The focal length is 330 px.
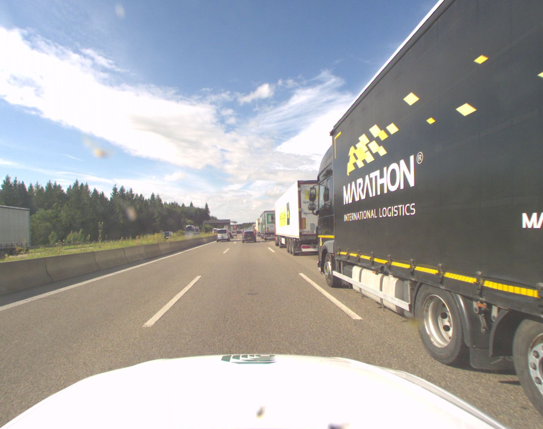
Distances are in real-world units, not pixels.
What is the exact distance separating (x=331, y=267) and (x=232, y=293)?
101 inches

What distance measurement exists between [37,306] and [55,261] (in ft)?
16.5

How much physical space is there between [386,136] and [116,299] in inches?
254

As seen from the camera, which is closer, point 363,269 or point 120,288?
point 363,269

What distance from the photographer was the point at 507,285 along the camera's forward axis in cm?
286

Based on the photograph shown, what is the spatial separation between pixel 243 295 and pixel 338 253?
238 centimetres

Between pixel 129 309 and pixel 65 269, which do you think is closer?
pixel 129 309

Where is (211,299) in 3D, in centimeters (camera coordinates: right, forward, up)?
(-137, 723, -190)

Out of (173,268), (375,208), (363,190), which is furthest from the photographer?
(173,268)

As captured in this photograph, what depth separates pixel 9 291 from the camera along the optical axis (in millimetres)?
8268

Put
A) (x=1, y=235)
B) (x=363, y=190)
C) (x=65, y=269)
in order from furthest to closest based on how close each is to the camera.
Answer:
(x=1, y=235) > (x=65, y=269) > (x=363, y=190)

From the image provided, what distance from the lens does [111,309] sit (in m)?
6.29

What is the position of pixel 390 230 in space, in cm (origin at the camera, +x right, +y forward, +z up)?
(171, 493, -24)

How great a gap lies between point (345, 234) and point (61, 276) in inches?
382

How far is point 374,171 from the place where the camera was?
561cm

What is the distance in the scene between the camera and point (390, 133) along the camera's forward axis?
497cm

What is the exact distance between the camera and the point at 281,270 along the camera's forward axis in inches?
482

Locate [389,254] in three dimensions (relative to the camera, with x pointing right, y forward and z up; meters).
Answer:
(1.75, 5.07, -0.60)

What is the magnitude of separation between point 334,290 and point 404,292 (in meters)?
3.50

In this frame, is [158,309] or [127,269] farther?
[127,269]

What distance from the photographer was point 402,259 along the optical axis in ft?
15.4

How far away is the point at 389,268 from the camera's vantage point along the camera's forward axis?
5027 mm

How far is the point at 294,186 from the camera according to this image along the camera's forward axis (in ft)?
57.8
